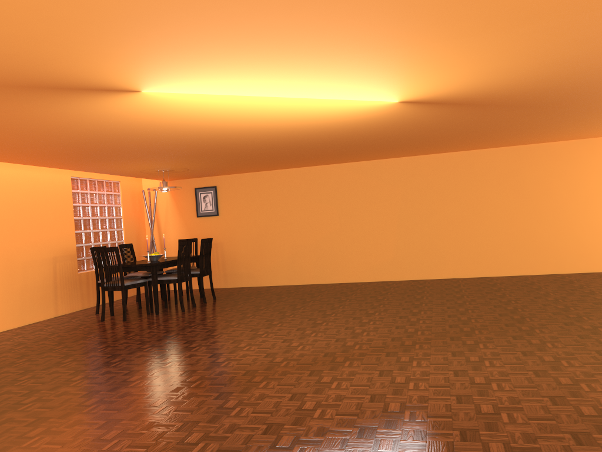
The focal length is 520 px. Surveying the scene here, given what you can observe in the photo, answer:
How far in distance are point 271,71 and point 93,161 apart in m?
3.44

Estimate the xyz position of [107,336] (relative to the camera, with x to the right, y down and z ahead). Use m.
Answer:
(-1.77, 1.01, 4.77)

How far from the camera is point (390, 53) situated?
2.59 meters

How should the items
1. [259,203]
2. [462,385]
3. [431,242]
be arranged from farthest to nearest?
1. [259,203]
2. [431,242]
3. [462,385]

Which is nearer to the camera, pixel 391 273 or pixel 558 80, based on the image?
pixel 558 80

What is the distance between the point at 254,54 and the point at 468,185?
206 inches

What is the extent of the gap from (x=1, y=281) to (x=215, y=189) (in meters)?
3.27

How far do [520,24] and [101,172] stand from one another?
5.45 m

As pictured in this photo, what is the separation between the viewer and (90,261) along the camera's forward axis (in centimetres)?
696

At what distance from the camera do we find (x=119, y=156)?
5.31m

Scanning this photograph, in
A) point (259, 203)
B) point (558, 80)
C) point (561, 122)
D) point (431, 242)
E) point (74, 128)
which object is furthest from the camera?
point (259, 203)

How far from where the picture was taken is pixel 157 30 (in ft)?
6.78

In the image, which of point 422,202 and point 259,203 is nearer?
point 422,202

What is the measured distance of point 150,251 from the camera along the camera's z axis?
7926 millimetres

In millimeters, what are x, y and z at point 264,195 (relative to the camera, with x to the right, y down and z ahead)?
(-549, -452, 7784)

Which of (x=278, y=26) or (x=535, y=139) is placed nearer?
(x=278, y=26)

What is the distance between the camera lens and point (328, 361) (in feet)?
11.2

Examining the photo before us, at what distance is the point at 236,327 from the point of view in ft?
15.6

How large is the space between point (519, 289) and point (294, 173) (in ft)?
11.4

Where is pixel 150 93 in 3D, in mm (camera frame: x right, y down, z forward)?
(-861, -760, 2988)

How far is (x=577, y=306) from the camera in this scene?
4588 mm

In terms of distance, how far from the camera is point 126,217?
7799 mm

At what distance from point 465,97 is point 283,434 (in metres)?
2.63
